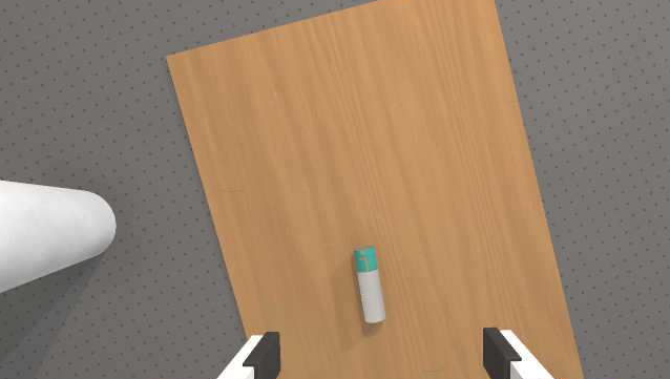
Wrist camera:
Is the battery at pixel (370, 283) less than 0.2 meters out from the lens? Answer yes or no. no
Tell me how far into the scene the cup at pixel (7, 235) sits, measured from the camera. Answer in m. approx. 0.194 meters
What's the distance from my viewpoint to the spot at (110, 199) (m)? approx. 0.282 meters
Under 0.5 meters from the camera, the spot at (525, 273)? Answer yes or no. yes
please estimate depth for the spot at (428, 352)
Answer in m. approx. 0.258 meters
